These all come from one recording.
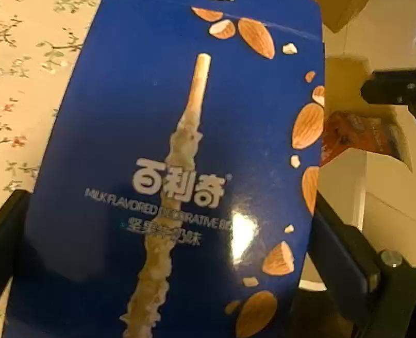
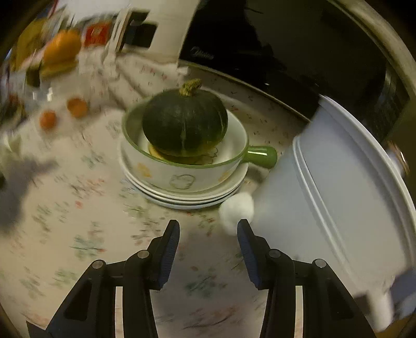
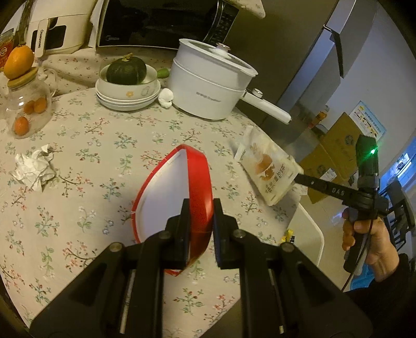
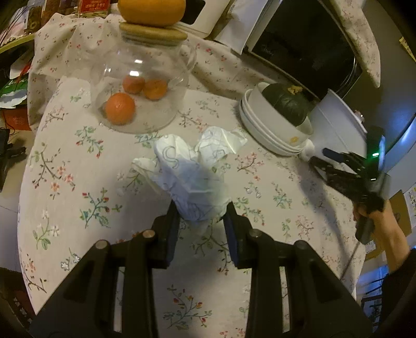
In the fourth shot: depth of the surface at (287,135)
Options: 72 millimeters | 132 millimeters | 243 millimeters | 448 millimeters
243 millimeters

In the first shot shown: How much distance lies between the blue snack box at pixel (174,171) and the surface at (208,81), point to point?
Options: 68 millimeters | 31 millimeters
31 millimeters

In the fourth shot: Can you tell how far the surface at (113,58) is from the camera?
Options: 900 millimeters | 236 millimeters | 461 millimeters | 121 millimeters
121 millimeters

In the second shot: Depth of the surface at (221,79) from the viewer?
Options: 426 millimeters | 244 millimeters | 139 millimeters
244 millimeters

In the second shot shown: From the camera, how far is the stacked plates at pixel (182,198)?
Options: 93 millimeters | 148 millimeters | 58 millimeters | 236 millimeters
148 millimeters

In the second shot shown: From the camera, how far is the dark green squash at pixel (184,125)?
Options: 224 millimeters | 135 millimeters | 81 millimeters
135 millimeters

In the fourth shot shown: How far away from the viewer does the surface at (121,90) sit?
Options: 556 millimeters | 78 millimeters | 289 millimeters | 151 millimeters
151 millimeters

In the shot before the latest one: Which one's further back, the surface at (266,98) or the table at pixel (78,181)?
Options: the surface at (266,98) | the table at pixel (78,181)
the surface at (266,98)

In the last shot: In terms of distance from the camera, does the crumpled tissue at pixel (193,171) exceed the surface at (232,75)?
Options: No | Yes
No

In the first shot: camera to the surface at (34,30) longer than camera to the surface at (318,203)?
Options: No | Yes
Yes

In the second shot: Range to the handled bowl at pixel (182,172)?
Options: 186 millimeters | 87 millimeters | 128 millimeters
128 millimeters

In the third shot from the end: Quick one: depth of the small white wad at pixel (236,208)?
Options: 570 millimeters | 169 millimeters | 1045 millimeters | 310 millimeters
169 millimeters

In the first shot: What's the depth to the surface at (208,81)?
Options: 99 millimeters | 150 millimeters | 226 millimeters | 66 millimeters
99 millimeters

